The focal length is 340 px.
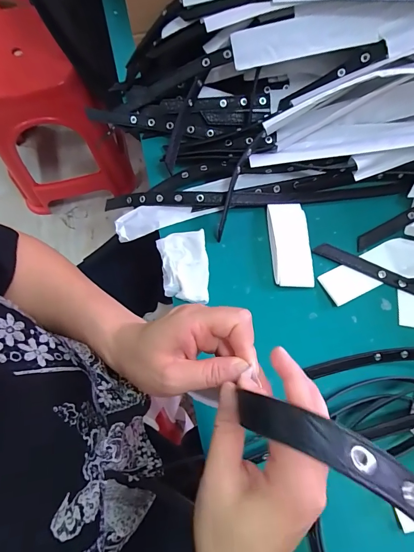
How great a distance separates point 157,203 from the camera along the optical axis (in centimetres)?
49.1

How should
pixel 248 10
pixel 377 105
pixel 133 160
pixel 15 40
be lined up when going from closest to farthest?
1. pixel 248 10
2. pixel 377 105
3. pixel 15 40
4. pixel 133 160

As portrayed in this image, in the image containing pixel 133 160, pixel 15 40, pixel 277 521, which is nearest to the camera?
pixel 277 521

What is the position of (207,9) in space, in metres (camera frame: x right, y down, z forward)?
(0.001, -0.346, 0.445)

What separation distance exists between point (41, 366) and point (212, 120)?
412 millimetres

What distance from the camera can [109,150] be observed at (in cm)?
111.3

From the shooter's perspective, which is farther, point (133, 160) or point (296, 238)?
point (133, 160)

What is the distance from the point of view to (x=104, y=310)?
30.1cm

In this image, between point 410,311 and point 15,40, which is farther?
point 15,40

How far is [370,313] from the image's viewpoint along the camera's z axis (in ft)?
1.490

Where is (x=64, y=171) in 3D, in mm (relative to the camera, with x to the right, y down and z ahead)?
(-647, -477, 1562)

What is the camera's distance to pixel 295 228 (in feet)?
1.591

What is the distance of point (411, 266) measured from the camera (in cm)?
46.4

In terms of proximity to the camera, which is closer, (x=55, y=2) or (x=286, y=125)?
(x=286, y=125)

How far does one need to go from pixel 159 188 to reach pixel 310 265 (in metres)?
0.239

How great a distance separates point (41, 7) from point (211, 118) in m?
0.739

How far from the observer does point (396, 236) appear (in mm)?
484

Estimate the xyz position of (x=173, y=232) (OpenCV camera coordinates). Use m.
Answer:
(-0.048, -0.062, 0.484)

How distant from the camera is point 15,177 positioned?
118.1 centimetres

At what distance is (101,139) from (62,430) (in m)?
0.970

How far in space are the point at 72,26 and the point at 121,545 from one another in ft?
3.616

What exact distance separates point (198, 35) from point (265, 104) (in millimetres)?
129

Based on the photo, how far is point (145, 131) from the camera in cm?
53.0
